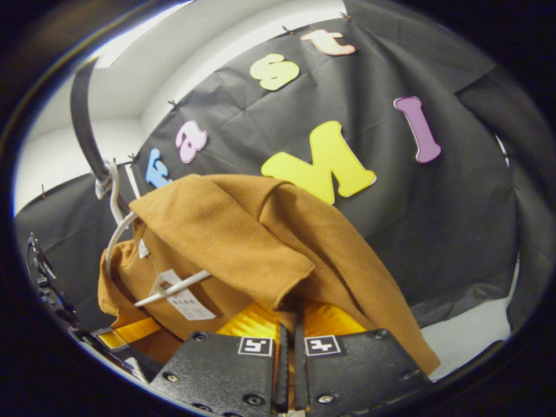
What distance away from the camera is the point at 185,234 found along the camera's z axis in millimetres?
114

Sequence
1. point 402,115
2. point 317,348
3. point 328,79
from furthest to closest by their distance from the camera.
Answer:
point 328,79 → point 402,115 → point 317,348

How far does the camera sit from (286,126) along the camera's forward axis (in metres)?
0.659

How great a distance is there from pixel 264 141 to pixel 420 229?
721 mm

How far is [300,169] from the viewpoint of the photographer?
65.7 cm

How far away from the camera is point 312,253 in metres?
0.125

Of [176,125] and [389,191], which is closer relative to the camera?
[389,191]

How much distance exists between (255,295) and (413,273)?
0.800m

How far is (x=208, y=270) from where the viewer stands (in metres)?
0.107

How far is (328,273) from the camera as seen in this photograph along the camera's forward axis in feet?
0.396

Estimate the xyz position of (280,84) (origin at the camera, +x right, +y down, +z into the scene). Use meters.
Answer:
(0.000, -0.608, 0.642)

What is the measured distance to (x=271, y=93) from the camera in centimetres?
66.2

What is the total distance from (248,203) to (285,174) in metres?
0.566

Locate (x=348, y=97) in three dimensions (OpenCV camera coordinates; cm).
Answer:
(25.8, -48.2, 55.0)

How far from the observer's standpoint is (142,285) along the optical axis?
0.176 m

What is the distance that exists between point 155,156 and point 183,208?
45.49 inches

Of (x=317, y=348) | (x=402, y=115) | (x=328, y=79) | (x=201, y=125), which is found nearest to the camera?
(x=317, y=348)

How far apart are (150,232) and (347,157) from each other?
2.010 ft

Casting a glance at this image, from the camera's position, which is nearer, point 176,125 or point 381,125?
point 381,125

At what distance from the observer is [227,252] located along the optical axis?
11.2cm

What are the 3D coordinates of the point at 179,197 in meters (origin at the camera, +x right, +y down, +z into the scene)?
(-0.075, -0.010, 0.129)

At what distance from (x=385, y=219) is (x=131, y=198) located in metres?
1.433

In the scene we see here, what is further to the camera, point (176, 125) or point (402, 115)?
point (176, 125)
